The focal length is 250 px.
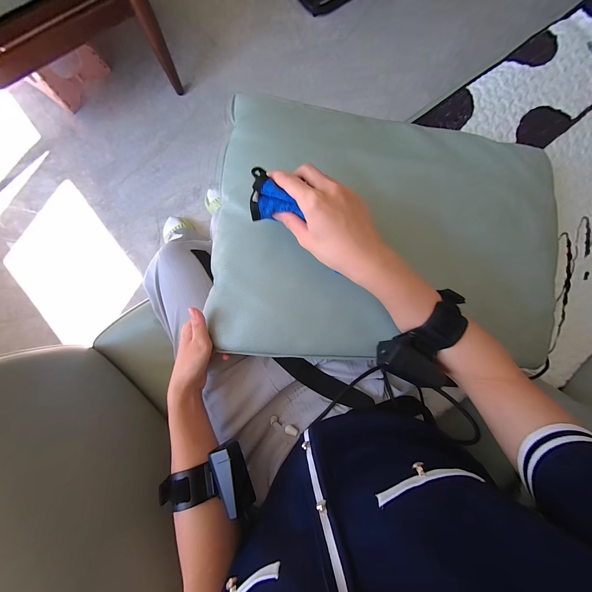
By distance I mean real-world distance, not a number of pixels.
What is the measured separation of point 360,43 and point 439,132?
85.8 cm

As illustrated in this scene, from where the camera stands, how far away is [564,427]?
194 mm

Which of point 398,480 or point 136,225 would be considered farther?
point 136,225

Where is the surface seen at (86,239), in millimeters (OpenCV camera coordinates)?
(-674, -181, 801)

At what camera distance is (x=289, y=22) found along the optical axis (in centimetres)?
90.1

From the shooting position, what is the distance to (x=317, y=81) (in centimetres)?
90.9

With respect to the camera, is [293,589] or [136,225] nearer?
[293,589]

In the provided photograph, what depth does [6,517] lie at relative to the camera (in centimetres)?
25.9

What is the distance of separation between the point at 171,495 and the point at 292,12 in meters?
1.39

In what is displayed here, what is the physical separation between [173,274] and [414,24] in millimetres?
1289

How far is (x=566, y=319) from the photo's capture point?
50.7 cm

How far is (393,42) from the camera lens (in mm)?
937

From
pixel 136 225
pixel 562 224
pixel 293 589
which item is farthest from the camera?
pixel 136 225

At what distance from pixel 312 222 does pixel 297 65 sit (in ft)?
3.39

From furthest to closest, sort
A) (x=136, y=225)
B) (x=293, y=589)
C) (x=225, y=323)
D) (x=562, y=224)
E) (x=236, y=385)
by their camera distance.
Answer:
(x=136, y=225) > (x=562, y=224) > (x=236, y=385) > (x=225, y=323) > (x=293, y=589)

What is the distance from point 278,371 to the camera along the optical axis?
0.38 m

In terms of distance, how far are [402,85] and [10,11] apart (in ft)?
3.54

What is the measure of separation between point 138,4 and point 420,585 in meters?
1.09

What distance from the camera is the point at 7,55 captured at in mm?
594

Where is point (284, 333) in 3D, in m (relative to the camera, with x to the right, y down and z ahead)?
(-0.014, 0.049, 0.318)

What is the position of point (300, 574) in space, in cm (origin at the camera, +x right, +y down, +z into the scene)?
(0.3, 20.3, 18.1)

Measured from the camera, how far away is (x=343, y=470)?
0.806 feet

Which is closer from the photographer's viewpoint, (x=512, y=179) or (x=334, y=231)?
(x=334, y=231)
